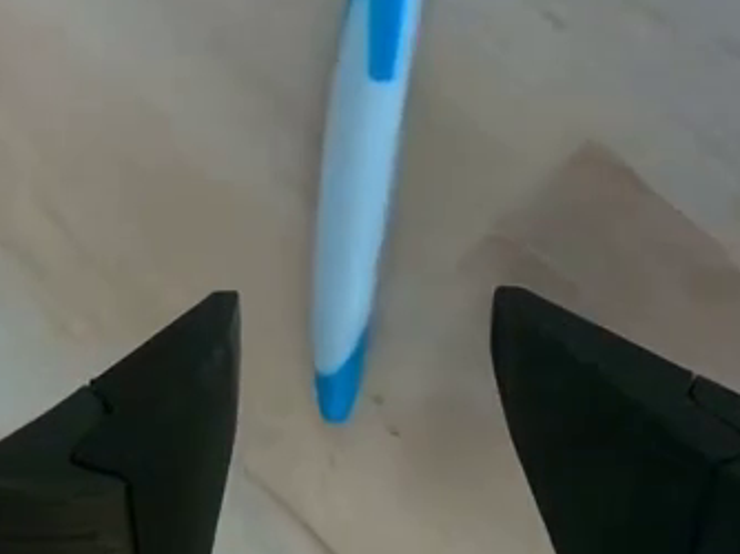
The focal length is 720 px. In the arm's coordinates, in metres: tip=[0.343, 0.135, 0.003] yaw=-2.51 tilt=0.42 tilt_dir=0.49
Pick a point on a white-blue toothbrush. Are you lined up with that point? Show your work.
White-blue toothbrush: at (362, 122)
Going straight down, the gripper lands at: (396, 305)
Gap right in the picture ≈ -0.005 m
Gap up in the picture ≈ 0.031 m
Picture right, in the arm's axes = (cos(yaw), sin(yaw)) = (cos(-2.51), sin(-2.51)) = (-0.807, -0.590)
Picture up, in the arm's axes = (-sin(yaw), cos(yaw)) = (0.590, -0.807)
Move = gap right × picture right + gap up × picture up = -0.005 × (-0.807, -0.590) + 0.031 × (0.590, -0.807) = (0.022, -0.022) m
Target = tip + move = (0.343, 0.135) + (0.022, -0.022) = (0.365, 0.113) m
Length of the move = √(0.022² + (-0.022)²) = 0.031 m
Lined up (within 0.02 m)? 0.031 ≥ 0.02, so no
